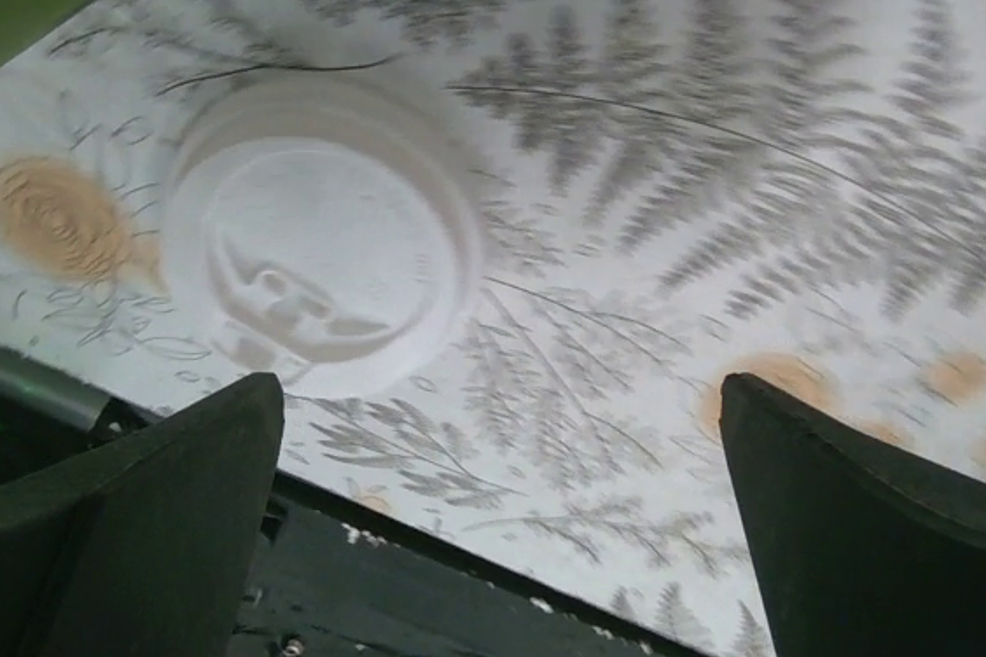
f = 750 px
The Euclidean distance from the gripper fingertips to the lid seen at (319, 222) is 0.075 meters.
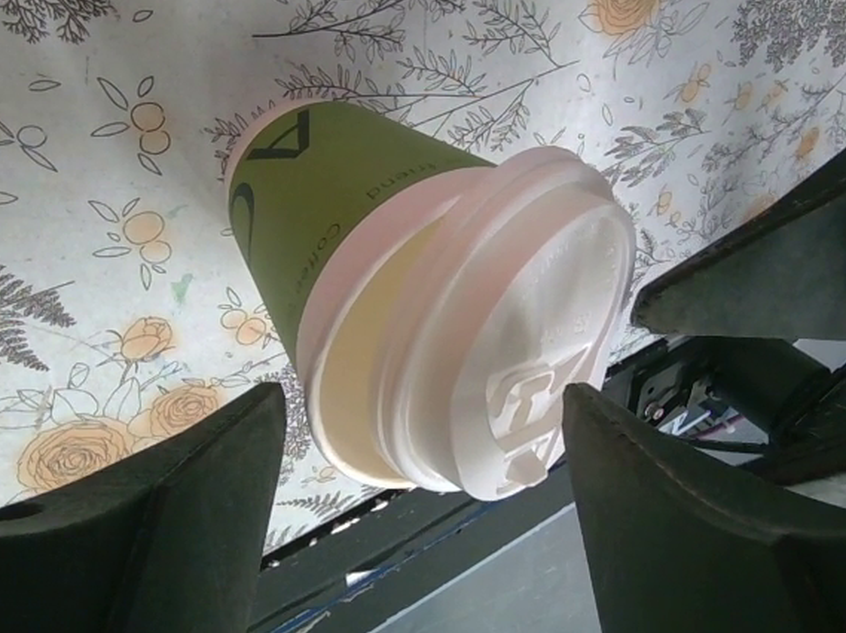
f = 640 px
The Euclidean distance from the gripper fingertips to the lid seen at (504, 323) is 0.028 meters.
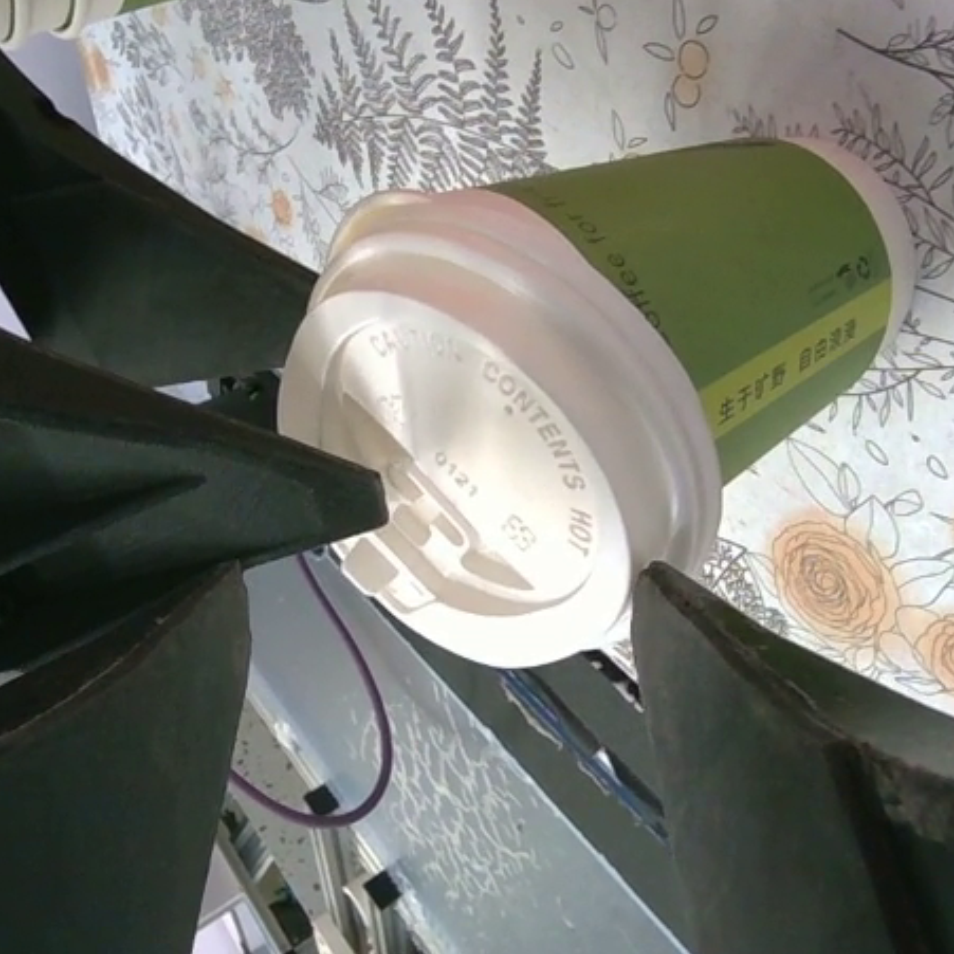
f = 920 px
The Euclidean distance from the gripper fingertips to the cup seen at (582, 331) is 0.046 meters.
